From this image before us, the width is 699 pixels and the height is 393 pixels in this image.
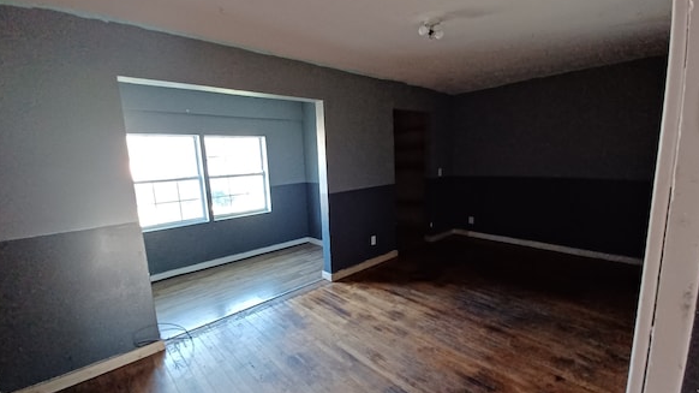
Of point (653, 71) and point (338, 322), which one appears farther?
point (653, 71)

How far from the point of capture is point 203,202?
13.9 ft

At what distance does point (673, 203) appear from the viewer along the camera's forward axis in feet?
1.25

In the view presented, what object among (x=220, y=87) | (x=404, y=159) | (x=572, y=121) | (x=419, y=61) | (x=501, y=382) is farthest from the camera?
(x=404, y=159)

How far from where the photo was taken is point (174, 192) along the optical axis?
4.03 m

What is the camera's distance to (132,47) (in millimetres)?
2152

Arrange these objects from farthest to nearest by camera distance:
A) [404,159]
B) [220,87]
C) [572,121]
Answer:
[404,159] → [572,121] → [220,87]

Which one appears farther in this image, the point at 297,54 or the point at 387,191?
the point at 387,191

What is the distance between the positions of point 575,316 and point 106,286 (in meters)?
3.74

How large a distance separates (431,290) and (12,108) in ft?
11.6

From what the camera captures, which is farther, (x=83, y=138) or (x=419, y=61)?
(x=419, y=61)

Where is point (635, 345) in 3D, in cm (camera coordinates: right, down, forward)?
(43, 22, 43)

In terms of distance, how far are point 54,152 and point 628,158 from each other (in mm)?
5465

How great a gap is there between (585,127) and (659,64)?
89 cm

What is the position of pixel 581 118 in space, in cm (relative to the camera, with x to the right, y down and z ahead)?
(301, -101, 376)

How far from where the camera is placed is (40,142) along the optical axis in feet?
6.32

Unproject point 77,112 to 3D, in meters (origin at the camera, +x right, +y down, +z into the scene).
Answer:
(-1.78, -0.55, 2.02)

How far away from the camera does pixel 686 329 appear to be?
0.38 meters

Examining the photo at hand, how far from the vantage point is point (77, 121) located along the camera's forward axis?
6.65 feet

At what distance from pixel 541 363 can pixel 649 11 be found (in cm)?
261

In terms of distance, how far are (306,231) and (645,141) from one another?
15.7ft

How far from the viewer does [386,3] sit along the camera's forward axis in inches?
74.4

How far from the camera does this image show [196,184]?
4.18m
